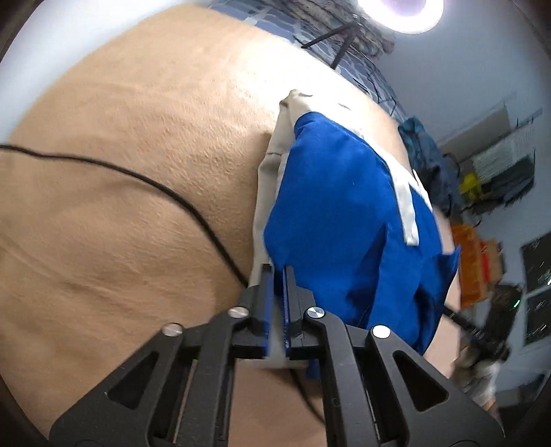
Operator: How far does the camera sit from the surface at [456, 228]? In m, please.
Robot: 1.501m.
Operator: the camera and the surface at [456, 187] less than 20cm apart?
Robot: No.
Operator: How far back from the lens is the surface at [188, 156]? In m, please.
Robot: 0.173m.
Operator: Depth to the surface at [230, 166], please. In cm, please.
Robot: 19.2cm.
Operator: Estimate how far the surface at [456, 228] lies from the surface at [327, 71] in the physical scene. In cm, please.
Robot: 196.4cm.
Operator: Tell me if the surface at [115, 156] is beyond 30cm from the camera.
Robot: No.
